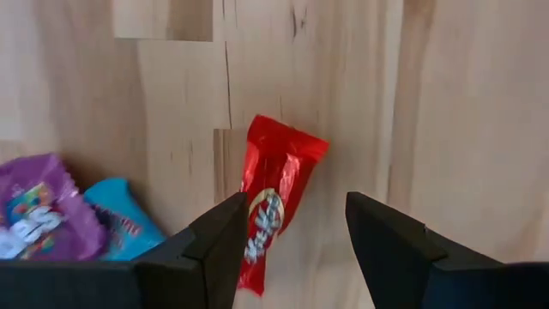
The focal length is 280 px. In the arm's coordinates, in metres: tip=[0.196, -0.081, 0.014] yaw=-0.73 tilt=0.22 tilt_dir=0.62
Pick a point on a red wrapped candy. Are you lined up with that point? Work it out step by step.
Red wrapped candy: at (270, 206)
Going straight down, the gripper lands at: (295, 191)
Error right in the image ~ -0.012 m
Error up in the image ~ -0.007 m
Image right, in the arm's axes = (cos(yaw), sin(yaw)) = (cos(-0.73), sin(-0.73)) = (0.745, -0.667)
Image up, in the arm's axes = (-sin(yaw), cos(yaw)) = (0.667, 0.745)
Move = error right * image right + error up * image up = -0.012 * (0.745, -0.667) + (-0.007) * (0.667, 0.745) = (-0.014, 0.003) m
Goal = tip + move = (0.196, -0.081) + (-0.014, 0.003) = (0.182, -0.078) m
Length of the move = sqrt((-0.014)**2 + 0.003**2) = 0.014 m
Lined up (within 0.02 m)? 0.014 < 0.02, so yes
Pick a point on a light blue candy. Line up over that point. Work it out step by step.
Light blue candy: at (120, 225)
Going straight down, the gripper lands at: (295, 191)
Error right in the image ~ -0.085 m
Error up in the image ~ -0.017 m
Image right, in the arm's axes = (cos(yaw), sin(yaw)) = (cos(-0.73), sin(-0.73)) = (0.745, -0.667)
Image up, in the arm's axes = (-sin(yaw), cos(yaw)) = (0.667, 0.745)
Move = error right * image right + error up * image up = -0.085 * (0.745, -0.667) + (-0.017) * (0.667, 0.745) = (-0.075, 0.044) m
Goal = tip + move = (0.196, -0.081) + (-0.075, 0.044) = (0.121, -0.037) m
Length of the move = sqrt((-0.075)**2 + 0.044**2) = 0.087 m
Lined up to begin with (within 0.02 m)? 0.087 >= 0.02, so no
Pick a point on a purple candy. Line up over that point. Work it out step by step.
Purple candy: at (35, 218)
Going straight down, the gripper lands at: (295, 191)
Error right in the image ~ -0.122 m
Error up in the image ~ -0.012 m
Image right, in the arm's axes = (cos(yaw), sin(yaw)) = (cos(-0.73), sin(-0.73)) = (0.745, -0.667)
Image up, in the arm's axes = (-sin(yaw), cos(yaw)) = (0.667, 0.745)
Move = error right * image right + error up * image up = -0.122 * (0.745, -0.667) + (-0.012) * (0.667, 0.745) = (-0.099, 0.072) m
Goal = tip + move = (0.196, -0.081) + (-0.099, 0.072) = (0.097, -0.009) m
Length of the move = sqrt((-0.099)**2 + 0.072**2) = 0.122 m
Lined up to begin with (within 0.02 m)? 0.122 >= 0.02, so no
